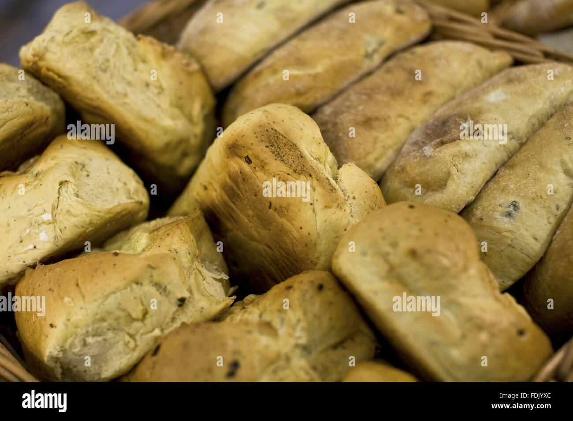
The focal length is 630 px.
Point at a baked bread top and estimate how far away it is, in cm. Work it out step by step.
Position in the image: (120, 299)
Edge pixels: (26, 348), (215, 249)
Size in the image = sqrt((215 - 26)**2 + (348 - 249)**2) = 213 px
True size ~ 11.2 cm
Distance from the camera = focal length * true size / size in the image = 630 * 11.2 / 213 = 33.1 cm
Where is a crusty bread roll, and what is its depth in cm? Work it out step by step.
Position in the image: (269, 338)
Edge pixels: (126, 375), (362, 319)
Size in the image = sqrt((362 - 126)**2 + (375 - 319)**2) = 243 px
True size ~ 11.8 cm
Distance from the camera = focal length * true size / size in the image = 630 * 11.8 / 243 = 30.6 cm
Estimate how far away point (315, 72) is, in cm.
43.9
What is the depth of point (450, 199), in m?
0.37
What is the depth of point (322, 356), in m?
0.31
